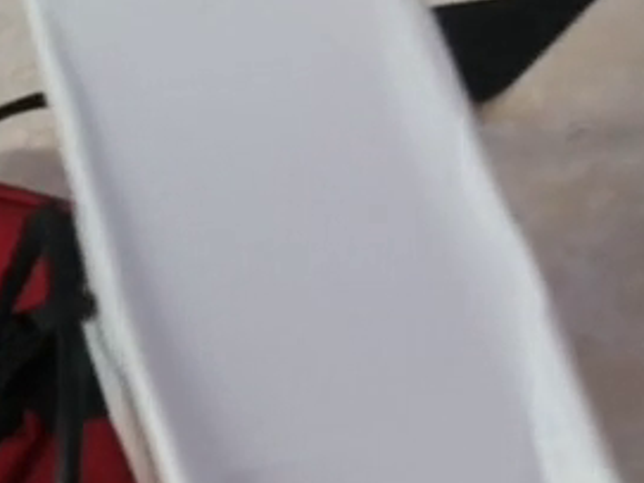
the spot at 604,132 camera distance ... 34.3 centimetres
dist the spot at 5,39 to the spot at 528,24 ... 29.7 centimetres
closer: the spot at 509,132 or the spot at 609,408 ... The spot at 609,408
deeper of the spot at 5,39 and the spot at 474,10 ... The spot at 5,39
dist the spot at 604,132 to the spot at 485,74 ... 5.3 centimetres
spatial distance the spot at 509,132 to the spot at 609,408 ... 10.3 centimetres
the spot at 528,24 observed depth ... 38.4 centimetres
